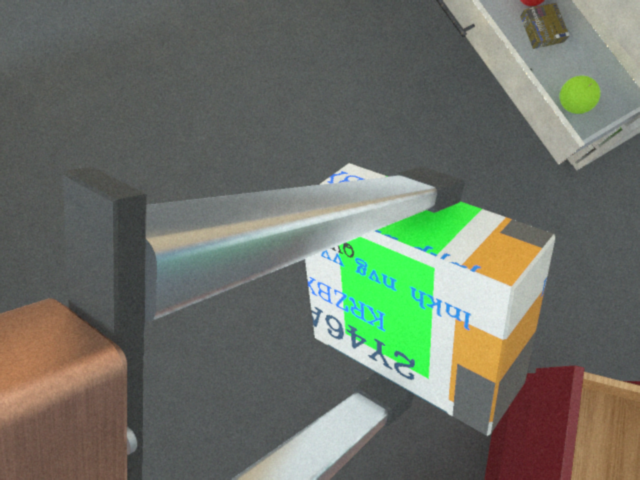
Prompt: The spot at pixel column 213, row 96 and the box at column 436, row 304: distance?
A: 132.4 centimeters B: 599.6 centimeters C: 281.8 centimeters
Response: A

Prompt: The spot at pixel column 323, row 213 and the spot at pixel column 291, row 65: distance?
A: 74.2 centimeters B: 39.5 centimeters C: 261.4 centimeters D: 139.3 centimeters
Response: D

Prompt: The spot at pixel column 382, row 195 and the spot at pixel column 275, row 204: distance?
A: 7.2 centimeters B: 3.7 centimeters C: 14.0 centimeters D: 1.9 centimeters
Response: B

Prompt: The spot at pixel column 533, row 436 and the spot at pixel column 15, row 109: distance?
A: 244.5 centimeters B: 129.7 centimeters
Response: B

